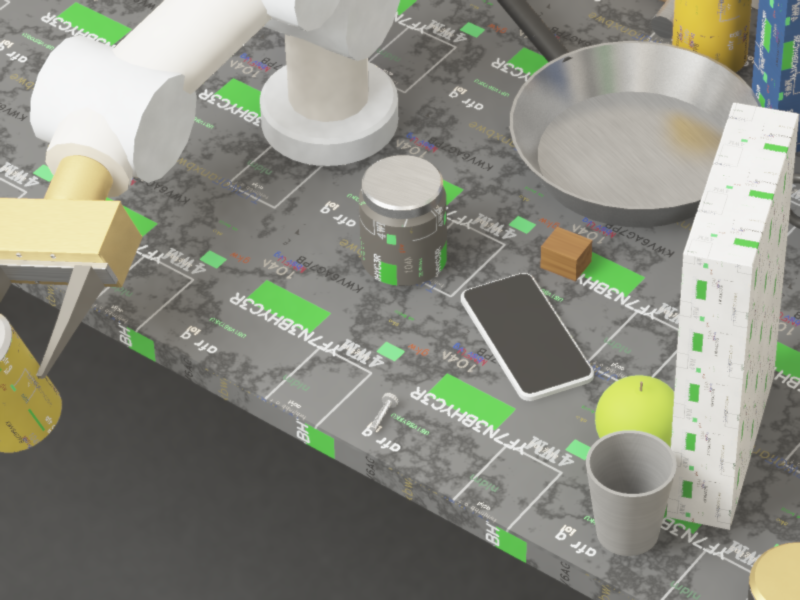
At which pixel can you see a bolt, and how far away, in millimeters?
(388, 403), 2699 millimeters

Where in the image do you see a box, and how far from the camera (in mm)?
[730, 313], 2427 mm

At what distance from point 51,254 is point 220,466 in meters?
1.00

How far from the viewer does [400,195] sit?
9.050 feet

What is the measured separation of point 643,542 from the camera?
8.430ft

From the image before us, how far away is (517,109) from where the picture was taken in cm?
292.7

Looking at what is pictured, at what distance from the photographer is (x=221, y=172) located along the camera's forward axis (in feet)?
9.62

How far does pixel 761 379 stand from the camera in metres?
2.62

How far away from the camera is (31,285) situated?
9.346 ft

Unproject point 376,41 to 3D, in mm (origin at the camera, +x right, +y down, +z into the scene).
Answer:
(-22, -240, 2876)

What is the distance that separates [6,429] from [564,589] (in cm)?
103.4

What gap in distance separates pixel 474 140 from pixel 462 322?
0.25 m

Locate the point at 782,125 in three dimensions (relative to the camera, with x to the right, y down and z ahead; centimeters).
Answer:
(30.9, -14.1, 250.2)

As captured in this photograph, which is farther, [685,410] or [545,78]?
[545,78]

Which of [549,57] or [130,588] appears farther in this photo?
[130,588]

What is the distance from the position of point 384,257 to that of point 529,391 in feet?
0.63

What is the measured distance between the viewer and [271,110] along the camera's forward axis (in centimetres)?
294.2

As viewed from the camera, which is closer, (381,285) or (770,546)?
(770,546)

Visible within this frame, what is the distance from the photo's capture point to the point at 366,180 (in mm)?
2774
